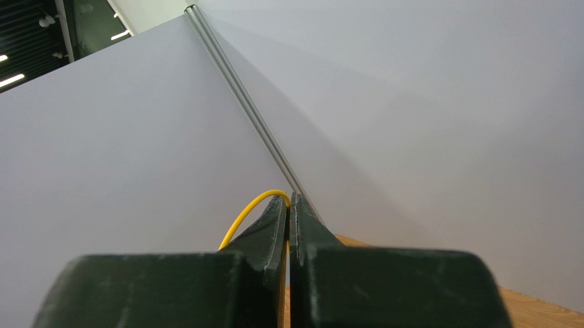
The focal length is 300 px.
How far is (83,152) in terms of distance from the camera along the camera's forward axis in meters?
0.77

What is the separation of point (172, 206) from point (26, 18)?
3.12 m

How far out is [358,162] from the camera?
0.79 meters

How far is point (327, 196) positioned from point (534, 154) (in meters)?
0.63

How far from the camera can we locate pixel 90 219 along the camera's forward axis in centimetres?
77.7

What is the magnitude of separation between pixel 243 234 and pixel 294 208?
2.9cm

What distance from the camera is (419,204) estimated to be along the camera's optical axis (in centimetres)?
72.0

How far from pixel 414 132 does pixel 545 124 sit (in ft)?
0.70

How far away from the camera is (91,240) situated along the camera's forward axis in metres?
0.78

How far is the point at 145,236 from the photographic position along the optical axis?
33.47 inches

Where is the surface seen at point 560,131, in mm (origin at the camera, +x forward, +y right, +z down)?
(421, 395, -45)

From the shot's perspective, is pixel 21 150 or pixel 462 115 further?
pixel 21 150

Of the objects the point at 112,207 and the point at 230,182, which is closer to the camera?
the point at 112,207

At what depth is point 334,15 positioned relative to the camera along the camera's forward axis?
576 millimetres

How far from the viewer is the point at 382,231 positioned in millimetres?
916

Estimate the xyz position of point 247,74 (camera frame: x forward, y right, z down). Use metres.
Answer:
(0.918, -0.128, -0.278)

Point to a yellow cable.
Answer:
(248, 208)

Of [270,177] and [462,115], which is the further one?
[270,177]
